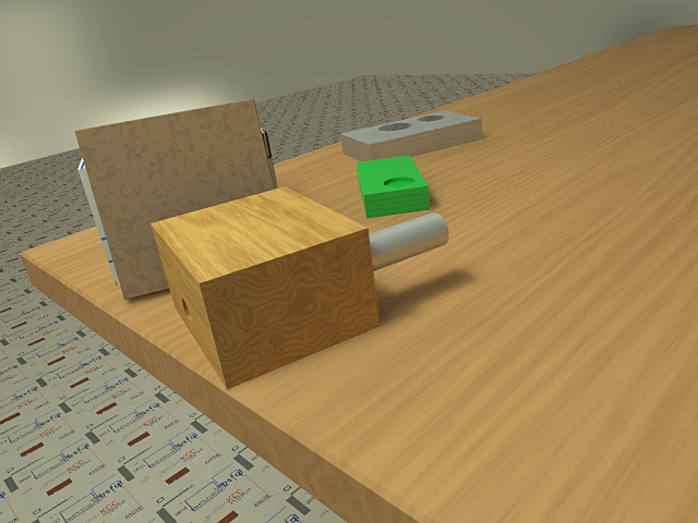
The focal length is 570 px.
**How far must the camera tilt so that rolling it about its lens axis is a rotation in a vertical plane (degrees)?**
24°

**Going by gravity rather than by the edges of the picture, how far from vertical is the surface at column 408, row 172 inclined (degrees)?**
88°

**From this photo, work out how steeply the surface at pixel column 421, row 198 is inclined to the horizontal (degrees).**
90°

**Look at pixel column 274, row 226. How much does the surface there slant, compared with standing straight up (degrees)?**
90°

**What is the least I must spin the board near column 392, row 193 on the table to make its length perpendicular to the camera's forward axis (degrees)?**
87°

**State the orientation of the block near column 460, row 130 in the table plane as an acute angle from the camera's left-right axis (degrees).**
24°

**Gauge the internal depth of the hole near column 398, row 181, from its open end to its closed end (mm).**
3 mm

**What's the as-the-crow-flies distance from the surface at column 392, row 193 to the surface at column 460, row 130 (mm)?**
190 mm

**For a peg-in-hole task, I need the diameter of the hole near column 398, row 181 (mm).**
23 mm

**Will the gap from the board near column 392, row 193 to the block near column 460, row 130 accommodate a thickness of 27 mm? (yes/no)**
yes

